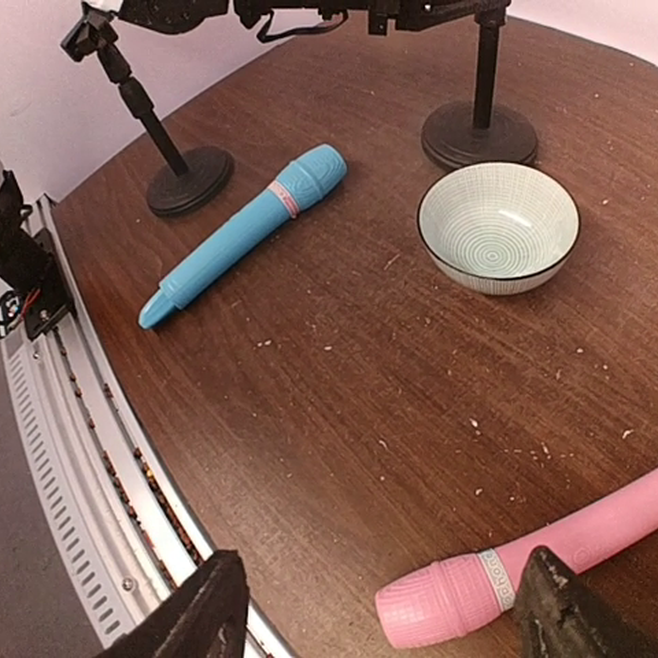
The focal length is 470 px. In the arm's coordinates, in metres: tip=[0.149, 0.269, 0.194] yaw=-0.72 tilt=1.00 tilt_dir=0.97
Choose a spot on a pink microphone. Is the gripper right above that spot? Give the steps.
Pink microphone: at (446, 599)
Going straight down, the gripper lands at: (436, 584)
Error right in the picture ≈ 0.005 m
Error up in the picture ≈ -0.007 m
Picture right, in the arm's axes = (cos(yaw), sin(yaw)) = (cos(-0.72), sin(-0.72)) = (0.752, -0.659)
Picture up, in the arm's axes = (-sin(yaw), cos(yaw)) = (0.659, 0.752)
Move = error right × picture right + error up × picture up = 0.005 × (0.752, -0.659) + (-0.007) × (0.659, 0.752) = (-0.001, -0.009) m
Goal = tip + move = (0.149, 0.269) + (-0.001, -0.009) = (0.148, 0.260) m
Distance to move = √((-0.001)² + (-0.009)²) = 0.009 m
Lined up (within 0.02 m)? 0.009 < 0.02, so yes
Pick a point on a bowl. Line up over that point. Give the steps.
Bowl: at (498, 222)
Going straight down, the gripper lands at: (436, 584)
Error right in the picture ≈ 0.067 m
Error up in the picture ≈ 0.254 m
Picture right, in the arm's axes = (cos(yaw), sin(yaw)) = (cos(-0.72), sin(-0.72)) = (0.752, -0.659)
Picture up, in the arm's axes = (-sin(yaw), cos(yaw)) = (0.659, 0.752)
Move = error right × picture right + error up × picture up = 0.067 × (0.752, -0.659) + 0.254 × (0.659, 0.752) = (0.218, 0.147) m
Goal = tip + move = (0.149, 0.269) + (0.218, 0.147) = (0.367, 0.416) m
Distance to move = √(0.218² + 0.147²) = 0.263 m
Lined up before the move (within 0.02 m)? 0.263 ≥ 0.02, so no
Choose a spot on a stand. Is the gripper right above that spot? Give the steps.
Stand: at (480, 130)
Going straight down, the gripper lands at: (436, 584)
Error right in the picture ≈ 0.074 m
Error up in the picture ≈ 0.375 m
Picture right, in the arm's axes = (cos(yaw), sin(yaw)) = (cos(-0.72), sin(-0.72)) = (0.752, -0.659)
Picture up, in the arm's axes = (-sin(yaw), cos(yaw)) = (0.659, 0.752)
Move = error right × picture right + error up × picture up = 0.074 × (0.752, -0.659) + 0.375 × (0.659, 0.752) = (0.303, 0.233) m
Goal = tip + move = (0.149, 0.269) + (0.303, 0.233) = (0.452, 0.502) m
Distance to move = √(0.303² + 0.233²) = 0.382 m
Lined up (within 0.02 m)? 0.382 ≥ 0.02, so no
